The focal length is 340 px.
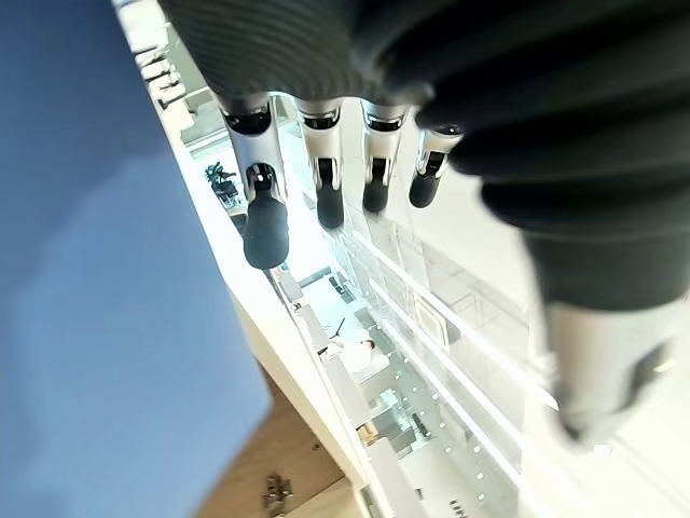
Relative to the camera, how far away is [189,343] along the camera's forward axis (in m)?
0.154

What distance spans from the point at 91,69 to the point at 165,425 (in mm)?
140

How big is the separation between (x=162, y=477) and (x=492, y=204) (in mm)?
156

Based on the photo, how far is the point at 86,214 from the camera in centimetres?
11.9

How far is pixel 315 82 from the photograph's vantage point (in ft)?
0.244

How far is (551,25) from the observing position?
1.73 inches

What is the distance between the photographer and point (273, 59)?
69 mm

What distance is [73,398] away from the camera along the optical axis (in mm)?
110

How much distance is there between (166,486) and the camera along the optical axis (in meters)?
0.136

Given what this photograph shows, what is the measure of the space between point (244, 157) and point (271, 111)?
0.057ft

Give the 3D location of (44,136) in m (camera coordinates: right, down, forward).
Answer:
(-0.100, -0.046, 0.109)

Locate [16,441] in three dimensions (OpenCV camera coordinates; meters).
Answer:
(-0.095, 0.047, 0.094)

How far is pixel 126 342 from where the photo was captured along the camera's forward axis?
0.128 m

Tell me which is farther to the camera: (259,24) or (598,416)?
(598,416)

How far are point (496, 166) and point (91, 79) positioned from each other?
0.483 ft

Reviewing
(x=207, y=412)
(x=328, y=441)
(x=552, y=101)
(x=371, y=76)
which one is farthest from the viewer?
(x=328, y=441)

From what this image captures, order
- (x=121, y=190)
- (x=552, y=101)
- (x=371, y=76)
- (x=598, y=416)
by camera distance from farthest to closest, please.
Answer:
(x=121, y=190) > (x=598, y=416) > (x=371, y=76) > (x=552, y=101)

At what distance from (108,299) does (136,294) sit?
0.035 feet

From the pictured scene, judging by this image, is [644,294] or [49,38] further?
[49,38]

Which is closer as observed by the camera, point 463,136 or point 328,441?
point 463,136

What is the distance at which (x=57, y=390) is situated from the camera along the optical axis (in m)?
0.106

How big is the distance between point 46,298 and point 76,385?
3.0 centimetres

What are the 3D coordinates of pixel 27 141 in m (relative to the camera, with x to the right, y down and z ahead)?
(-0.102, -0.042, 0.104)
